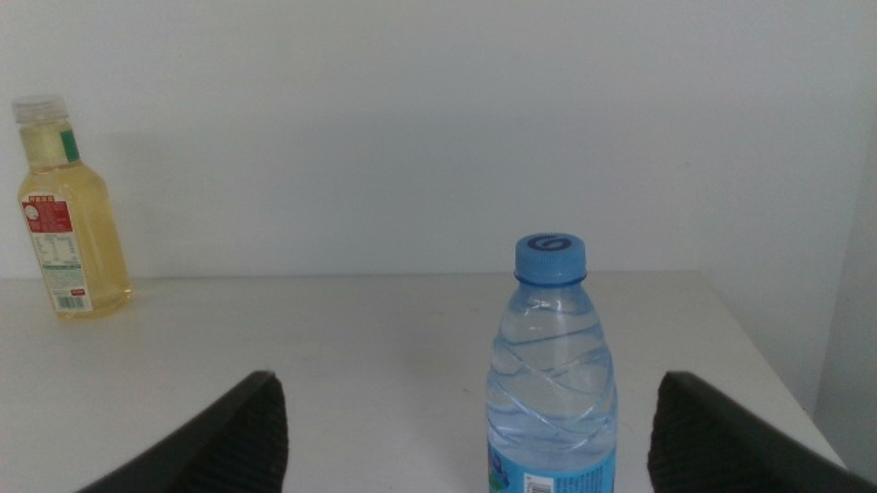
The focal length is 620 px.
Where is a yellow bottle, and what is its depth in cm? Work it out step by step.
Location: (69, 211)
Edge pixels: (32, 99), (100, 316)
Size in pixels = √((100 − 32)² + (316 − 99)²) = 227 px
Real size ≈ 20.7 cm
Distance = focal length × real size / size in pixels = 620 × 20.7 / 227 = 56.5 cm
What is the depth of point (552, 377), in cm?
27.6
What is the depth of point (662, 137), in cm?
60.1
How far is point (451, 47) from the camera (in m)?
0.584
